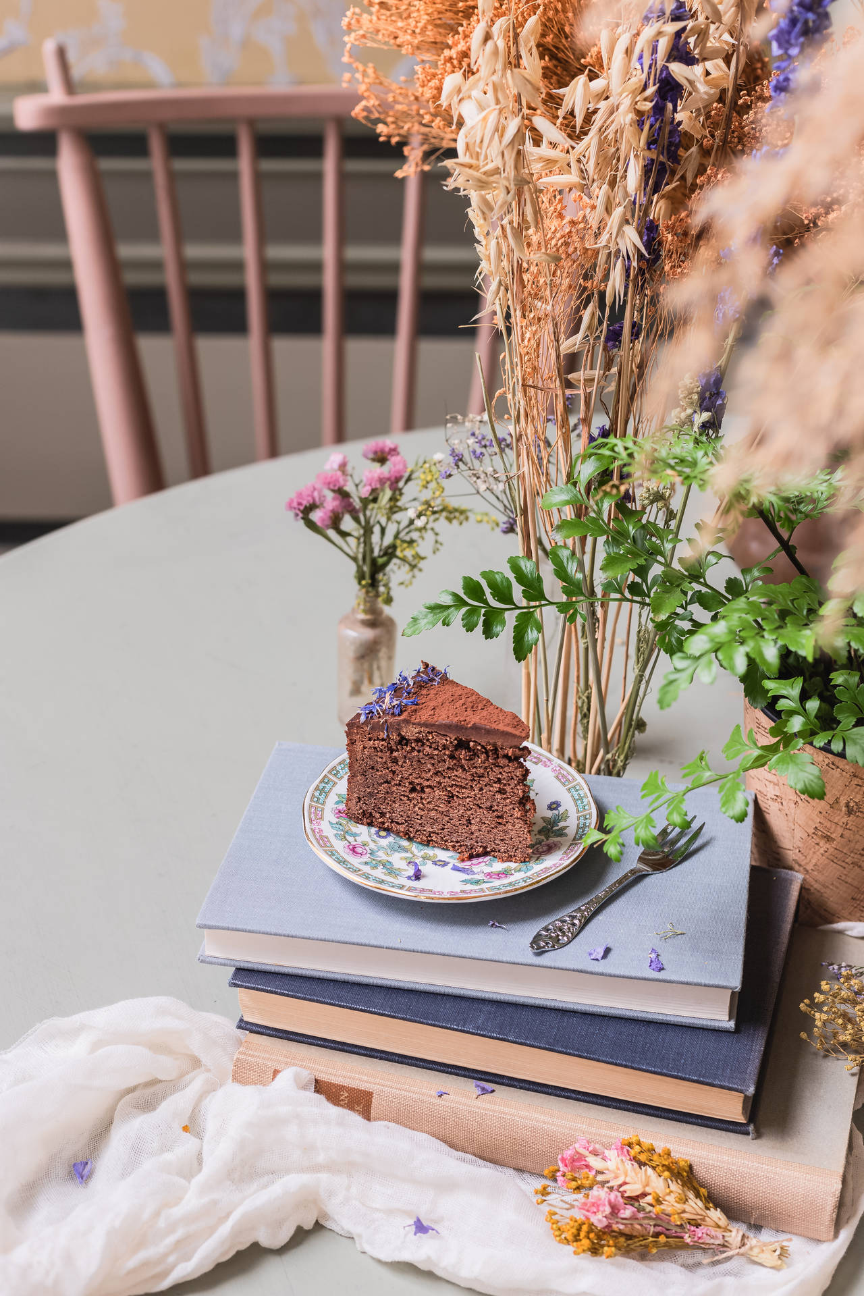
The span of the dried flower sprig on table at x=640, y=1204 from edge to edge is 0.045 m.
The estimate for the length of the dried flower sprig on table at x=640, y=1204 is 0.101 m.
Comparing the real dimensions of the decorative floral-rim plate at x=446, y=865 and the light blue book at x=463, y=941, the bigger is the light blue book.
